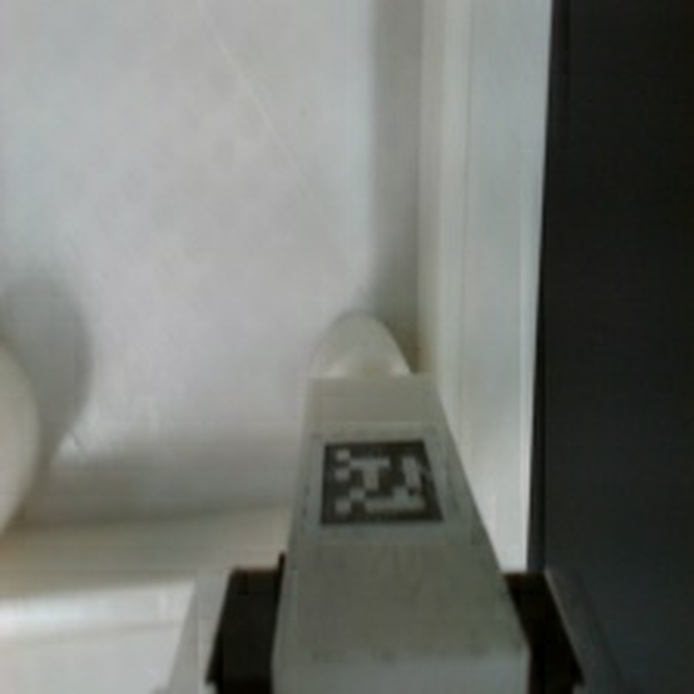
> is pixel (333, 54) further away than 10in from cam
No.
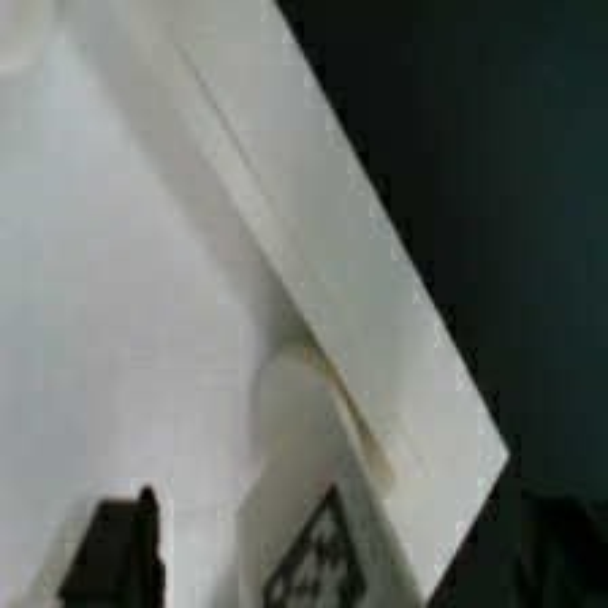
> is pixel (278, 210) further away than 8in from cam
No.
